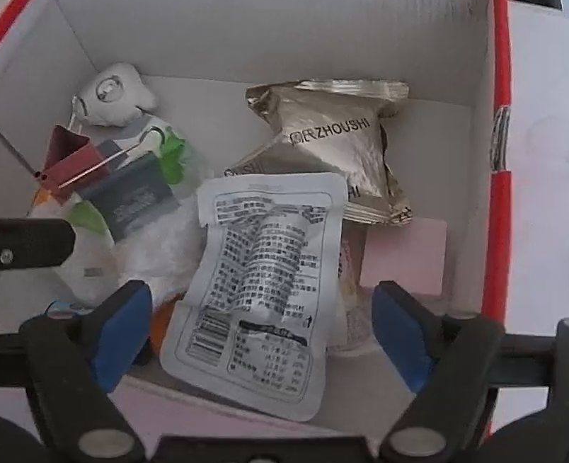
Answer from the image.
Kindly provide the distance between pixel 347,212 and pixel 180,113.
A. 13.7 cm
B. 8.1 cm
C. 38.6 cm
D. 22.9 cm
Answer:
A
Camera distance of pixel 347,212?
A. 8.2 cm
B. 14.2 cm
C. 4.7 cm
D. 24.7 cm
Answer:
D
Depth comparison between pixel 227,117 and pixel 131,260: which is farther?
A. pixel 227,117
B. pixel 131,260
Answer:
A
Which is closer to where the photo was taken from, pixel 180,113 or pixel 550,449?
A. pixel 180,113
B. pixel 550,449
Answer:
B
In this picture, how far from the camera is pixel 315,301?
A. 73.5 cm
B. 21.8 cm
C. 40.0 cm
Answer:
B
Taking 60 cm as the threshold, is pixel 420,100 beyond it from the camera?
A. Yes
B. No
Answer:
B
